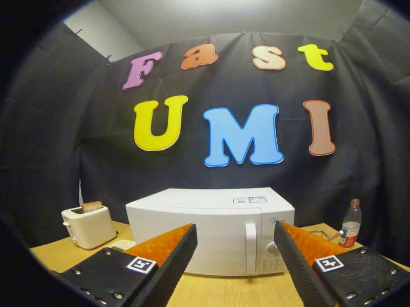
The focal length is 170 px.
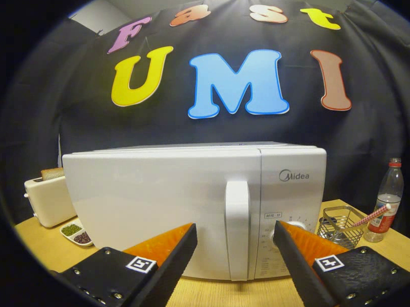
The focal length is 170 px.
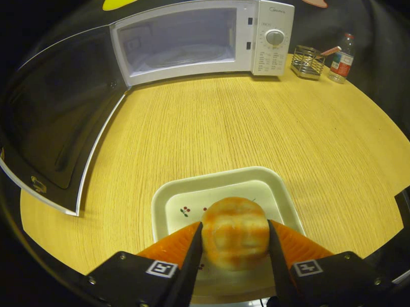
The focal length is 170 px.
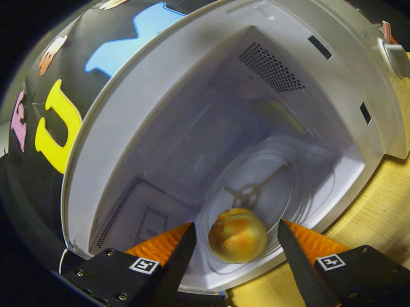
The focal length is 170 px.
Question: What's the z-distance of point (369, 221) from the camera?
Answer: 9 centimeters.

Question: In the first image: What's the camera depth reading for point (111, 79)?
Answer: 95 centimeters.

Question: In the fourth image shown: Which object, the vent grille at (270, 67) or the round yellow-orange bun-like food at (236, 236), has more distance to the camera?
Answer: The round yellow-orange bun-like food.

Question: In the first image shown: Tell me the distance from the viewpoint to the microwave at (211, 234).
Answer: 32 centimeters.

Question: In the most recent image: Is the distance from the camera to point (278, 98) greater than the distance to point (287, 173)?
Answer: No.

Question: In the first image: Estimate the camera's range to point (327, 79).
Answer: 61 centimeters.

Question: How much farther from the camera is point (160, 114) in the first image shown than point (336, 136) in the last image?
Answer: 69 centimeters.

